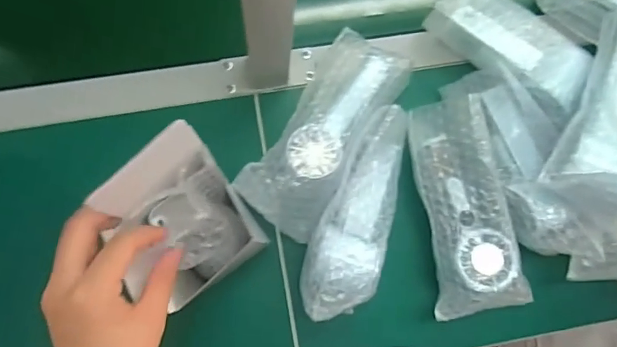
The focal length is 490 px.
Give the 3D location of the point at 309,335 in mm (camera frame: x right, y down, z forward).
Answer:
(1, 210, 640)

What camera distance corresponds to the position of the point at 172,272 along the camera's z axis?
31.3 cm

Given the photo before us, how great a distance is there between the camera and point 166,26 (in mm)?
829

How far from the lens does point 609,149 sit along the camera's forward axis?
413 mm

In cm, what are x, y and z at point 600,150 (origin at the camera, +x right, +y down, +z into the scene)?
(24.6, -1.9, 41.4)

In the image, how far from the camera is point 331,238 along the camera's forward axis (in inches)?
17.50

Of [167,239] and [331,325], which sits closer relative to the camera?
[167,239]

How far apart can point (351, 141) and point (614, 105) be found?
233mm

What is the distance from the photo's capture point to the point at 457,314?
457 millimetres

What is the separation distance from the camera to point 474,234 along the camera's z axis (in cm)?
45.3

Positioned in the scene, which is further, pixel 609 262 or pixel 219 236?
pixel 609 262

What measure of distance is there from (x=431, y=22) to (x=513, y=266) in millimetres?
267

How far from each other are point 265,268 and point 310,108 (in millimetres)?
167

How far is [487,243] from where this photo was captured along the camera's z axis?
45.4 centimetres

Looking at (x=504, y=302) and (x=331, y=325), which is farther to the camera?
(x=331, y=325)

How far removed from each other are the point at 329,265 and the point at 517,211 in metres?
0.197

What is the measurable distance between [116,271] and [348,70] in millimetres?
305

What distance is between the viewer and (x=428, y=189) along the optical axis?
1.532 feet

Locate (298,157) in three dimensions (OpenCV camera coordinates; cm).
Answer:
(-1.0, -1.4, 45.4)

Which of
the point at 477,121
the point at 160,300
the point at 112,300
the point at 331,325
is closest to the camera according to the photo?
the point at 112,300

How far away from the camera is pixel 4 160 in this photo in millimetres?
495

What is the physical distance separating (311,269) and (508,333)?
0.270m

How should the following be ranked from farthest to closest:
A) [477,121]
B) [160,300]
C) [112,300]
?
[477,121] → [160,300] → [112,300]
